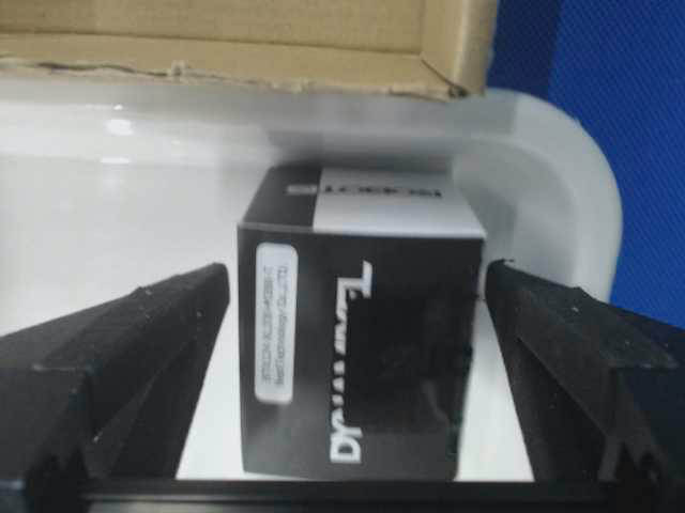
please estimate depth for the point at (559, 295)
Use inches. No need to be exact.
5
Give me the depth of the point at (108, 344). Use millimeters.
102
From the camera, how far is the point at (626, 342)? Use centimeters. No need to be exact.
10
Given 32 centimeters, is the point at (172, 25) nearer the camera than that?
yes
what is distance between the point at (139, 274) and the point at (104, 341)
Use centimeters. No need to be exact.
10
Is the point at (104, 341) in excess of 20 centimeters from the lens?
no
